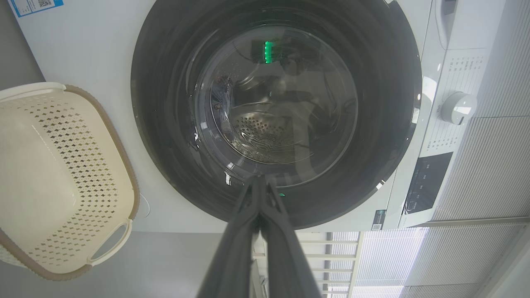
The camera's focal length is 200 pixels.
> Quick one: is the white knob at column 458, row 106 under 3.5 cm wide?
nope
